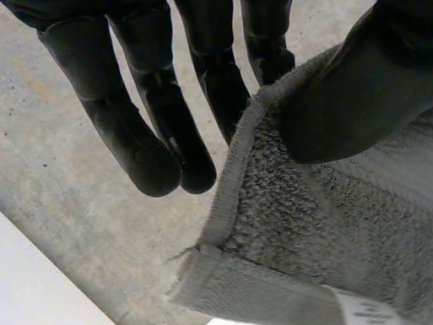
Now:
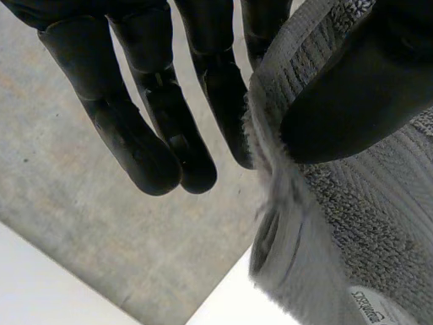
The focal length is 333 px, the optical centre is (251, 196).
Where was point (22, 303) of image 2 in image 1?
[16, 312]
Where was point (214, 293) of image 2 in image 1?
[213, 321]
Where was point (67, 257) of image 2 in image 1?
[72, 266]
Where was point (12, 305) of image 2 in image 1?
[5, 314]
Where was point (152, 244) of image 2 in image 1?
[157, 263]
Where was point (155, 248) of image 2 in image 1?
[160, 267]
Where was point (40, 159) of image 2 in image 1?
[59, 166]
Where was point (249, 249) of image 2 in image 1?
hidden
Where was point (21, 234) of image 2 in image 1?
[30, 237]
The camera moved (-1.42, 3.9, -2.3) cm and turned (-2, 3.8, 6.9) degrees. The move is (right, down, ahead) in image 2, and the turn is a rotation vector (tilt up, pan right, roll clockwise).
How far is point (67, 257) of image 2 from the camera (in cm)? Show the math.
In image 1: (72, 266)
Lens distortion: small
Without the rotation = (72, 266) rotated by (2, -3.8, -6.9) degrees = (54, 279)
Disparity in y = 279 - 257 = 22 px
Pixels from centre = 279 - 196 = 83 px
Depth = (focal length · move down - pixels from centre · move ahead) / disparity = (333 · 3.9 - 83 · (-2.3)) / 22 = (1298.7 - (-190.9)) / 22 = 1489.6 / 22 = 67.7 cm
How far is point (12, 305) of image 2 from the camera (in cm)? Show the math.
In image 1: (5, 314)
Lens distortion: small
Without the rotation = (5, 314) rotated by (2, -3.8, -6.9) degrees = (-11, 338)
Disparity in y = 338 - 305 = 33 px
Pixels from centre = 338 - 196 = 142 px
Depth = (focal length · move down - pixels from centre · move ahead) / disparity = (333 · 3.9 - 142 · (-2.3)) / 33 = (1298.7 - (-326.6)) / 33 = 1625.3 / 33 = 49.3 cm
